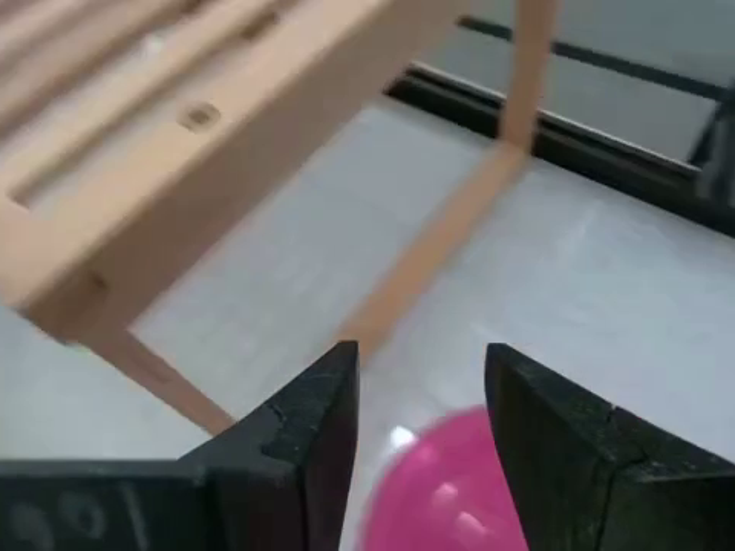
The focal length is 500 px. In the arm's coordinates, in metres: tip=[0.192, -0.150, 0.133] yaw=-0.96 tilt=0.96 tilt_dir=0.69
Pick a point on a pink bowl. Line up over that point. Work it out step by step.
Pink bowl: pixel (441, 507)
Going straight down, the gripper lands at: (436, 493)
Offset right in the picture: about 0.002 m
Offset up in the picture: about -0.005 m
Picture right, in the arm's axes = (cos(yaw), sin(yaw)) = (cos(-0.96), sin(-0.96)) = (0.574, -0.819)
Picture up, in the arm's axes = (-sin(yaw), cos(yaw)) = (0.819, 0.574)
Move = offset right * picture right + offset up * picture up = 0.002 * (0.574, -0.819) + (-0.005) * (0.819, 0.574) = (-0.003, -0.005) m
New position = tip + move = (0.192, -0.150) + (-0.003, -0.005) = (0.189, -0.155) m
Distance to move = sqrt((-0.003)^2 + (-0.005)^2) = 0.006 m
Lined up already (within 0.02 m)? 0.006 < 0.02, so yes
